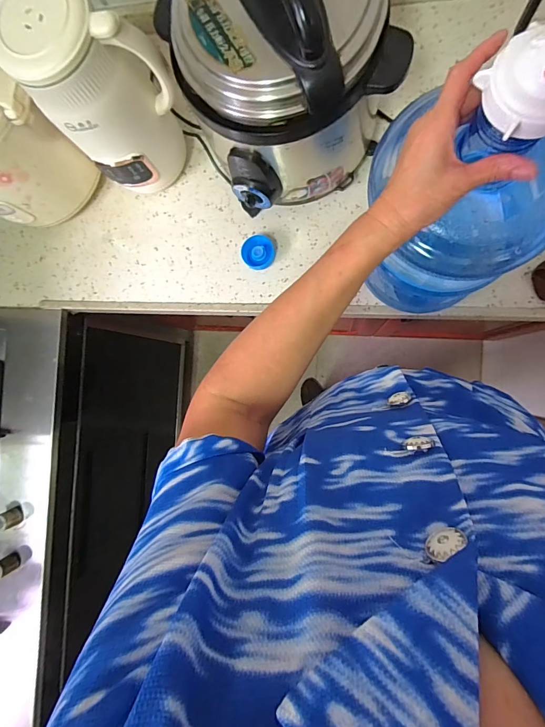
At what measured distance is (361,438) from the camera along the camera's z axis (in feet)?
0.91

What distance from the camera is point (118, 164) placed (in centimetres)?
61.6

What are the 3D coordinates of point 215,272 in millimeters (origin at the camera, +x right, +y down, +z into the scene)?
(-104, -168, 689)

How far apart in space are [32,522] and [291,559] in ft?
2.40

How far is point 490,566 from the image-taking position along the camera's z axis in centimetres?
19.1

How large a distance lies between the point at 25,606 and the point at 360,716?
871mm

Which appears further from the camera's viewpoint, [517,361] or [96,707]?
[517,361]

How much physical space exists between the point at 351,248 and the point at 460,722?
0.999 ft

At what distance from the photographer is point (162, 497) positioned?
0.27 m

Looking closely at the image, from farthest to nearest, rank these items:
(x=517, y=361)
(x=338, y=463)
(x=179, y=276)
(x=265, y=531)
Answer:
(x=517, y=361) → (x=179, y=276) → (x=338, y=463) → (x=265, y=531)

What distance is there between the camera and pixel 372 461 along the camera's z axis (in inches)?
10.09

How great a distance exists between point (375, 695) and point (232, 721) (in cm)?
5.7

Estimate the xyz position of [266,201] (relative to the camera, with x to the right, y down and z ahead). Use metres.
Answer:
(-0.009, -0.252, 0.581)

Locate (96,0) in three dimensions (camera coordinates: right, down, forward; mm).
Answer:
(-313, -646, 665)

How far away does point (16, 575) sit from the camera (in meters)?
0.71

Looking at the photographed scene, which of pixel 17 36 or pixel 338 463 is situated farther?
pixel 17 36

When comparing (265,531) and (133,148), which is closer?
(265,531)

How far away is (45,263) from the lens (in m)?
0.74

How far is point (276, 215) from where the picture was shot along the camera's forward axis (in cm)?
67.3

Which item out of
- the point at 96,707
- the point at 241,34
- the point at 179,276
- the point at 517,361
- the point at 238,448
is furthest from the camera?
the point at 517,361

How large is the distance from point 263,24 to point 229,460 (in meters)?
0.46

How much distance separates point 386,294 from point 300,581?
0.51 meters

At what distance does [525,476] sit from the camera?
9.09 inches
